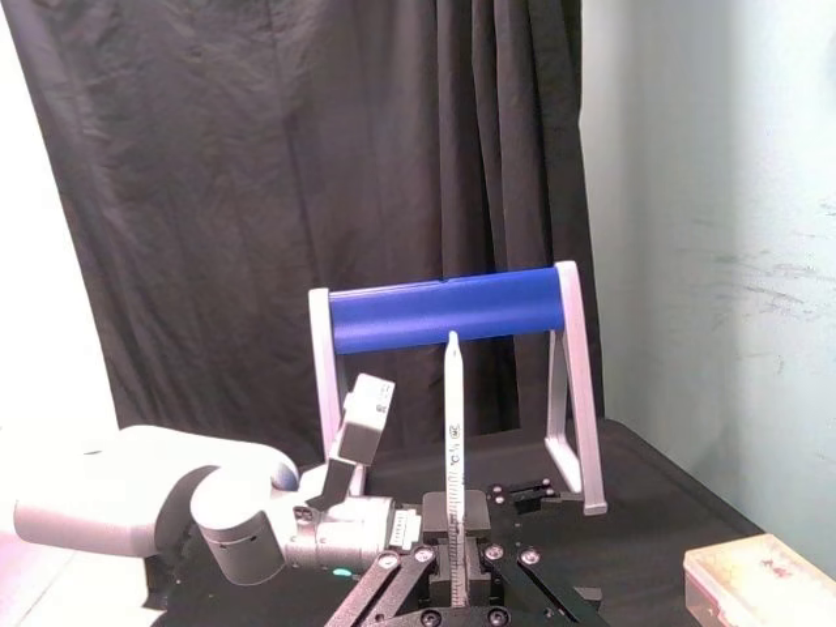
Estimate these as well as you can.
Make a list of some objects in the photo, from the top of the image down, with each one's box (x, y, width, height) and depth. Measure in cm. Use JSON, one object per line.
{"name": "black curtain", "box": [3, 0, 599, 462], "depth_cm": 127.5}
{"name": "blue and white rack", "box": [310, 261, 297, 254], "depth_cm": 57.5}
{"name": "clear plastic box", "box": [684, 534, 152, 93], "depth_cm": 39.1}

